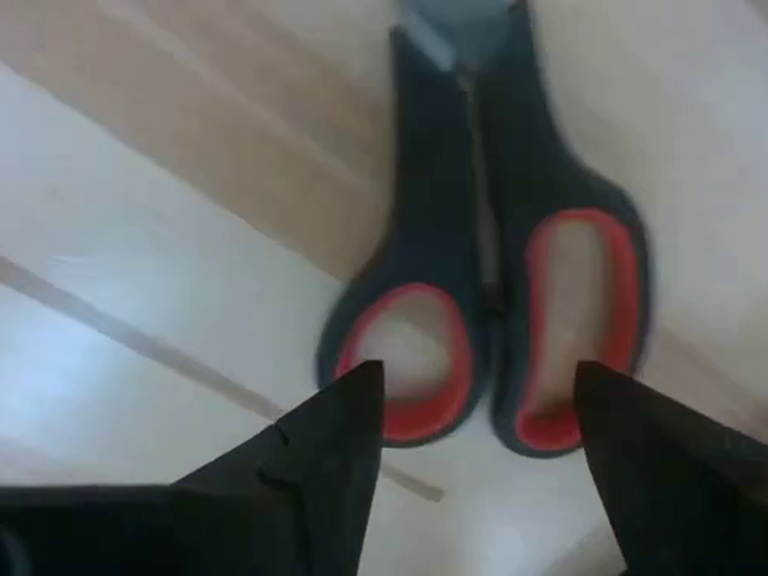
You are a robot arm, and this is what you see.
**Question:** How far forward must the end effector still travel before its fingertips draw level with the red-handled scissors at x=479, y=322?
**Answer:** 1.2 centimeters

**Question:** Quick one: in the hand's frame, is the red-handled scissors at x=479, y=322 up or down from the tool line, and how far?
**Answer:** Up 0.8 centimeters

